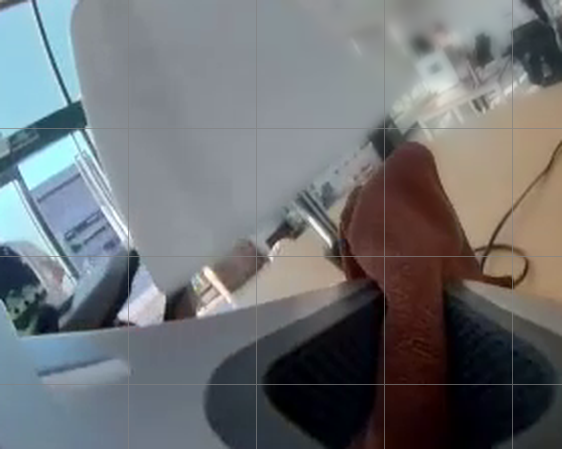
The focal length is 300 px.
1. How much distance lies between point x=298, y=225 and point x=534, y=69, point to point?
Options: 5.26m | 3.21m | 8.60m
3.21m
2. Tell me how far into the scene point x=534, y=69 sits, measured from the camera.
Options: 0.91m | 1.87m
1.87m
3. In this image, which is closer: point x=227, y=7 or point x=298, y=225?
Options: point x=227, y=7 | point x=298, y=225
point x=227, y=7
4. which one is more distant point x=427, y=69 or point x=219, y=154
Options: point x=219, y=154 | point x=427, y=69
point x=427, y=69
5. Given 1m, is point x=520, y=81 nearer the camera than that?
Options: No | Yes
No
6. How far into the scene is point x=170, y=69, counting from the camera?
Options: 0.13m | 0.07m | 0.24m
0.13m
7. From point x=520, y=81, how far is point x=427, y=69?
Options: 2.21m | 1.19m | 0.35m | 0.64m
1.19m
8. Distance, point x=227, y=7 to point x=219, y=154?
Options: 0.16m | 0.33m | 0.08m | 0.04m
0.08m
